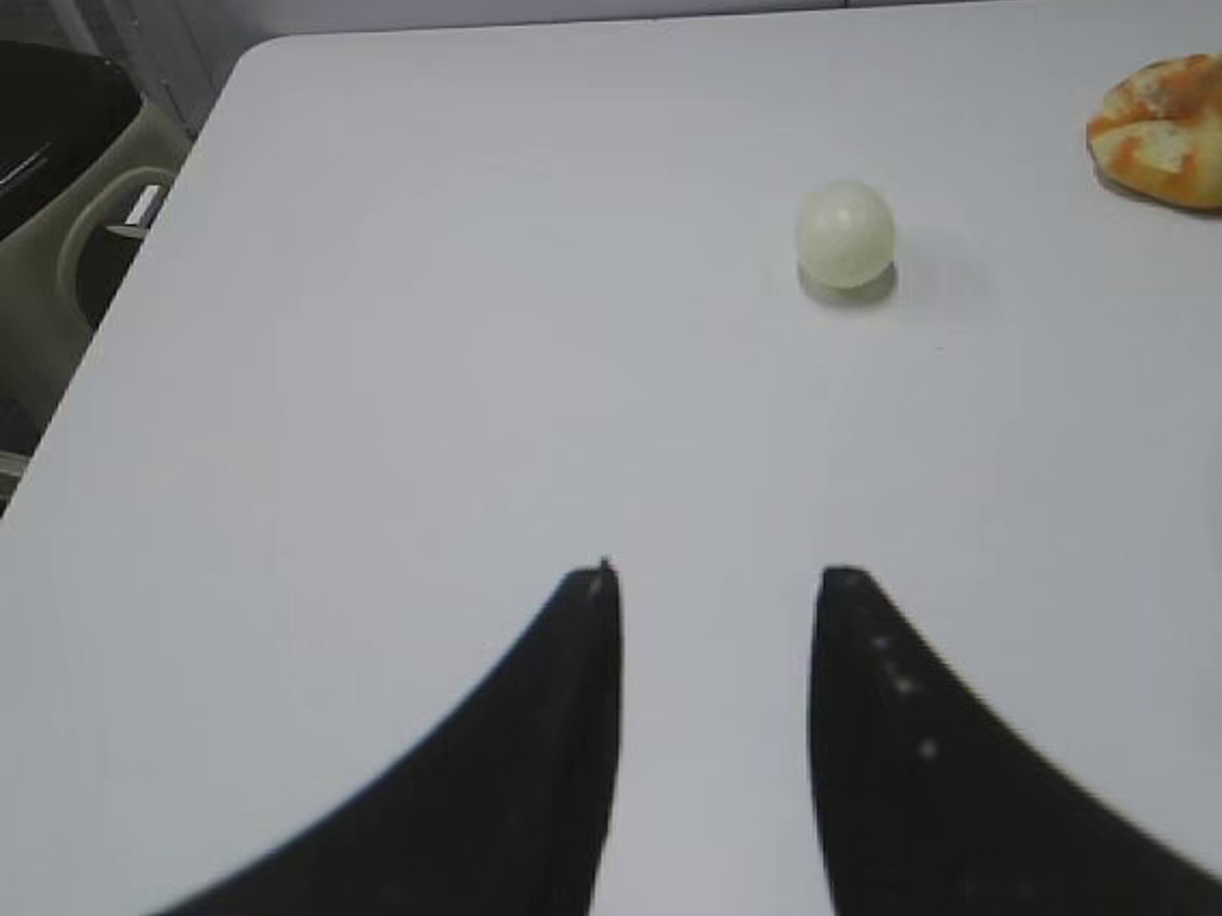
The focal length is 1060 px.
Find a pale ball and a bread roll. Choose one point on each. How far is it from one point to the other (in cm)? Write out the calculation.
Pale ball: at (845, 233), depth ≈ 44.8 cm
Bread roll: at (1201, 128), depth ≈ 48.3 cm
Difference in the image plane ≈ 17.3 cm
Depth difference = 48.3 - 44.8 = 3.5 cm
Total distance = sqrt(difference in the image plane^2 + depth difference^2) = sqrt(17.3^2 + 3.5^2) = 17.7 cm
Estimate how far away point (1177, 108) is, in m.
0.498
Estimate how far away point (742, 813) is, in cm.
32.6
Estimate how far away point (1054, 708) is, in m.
0.341
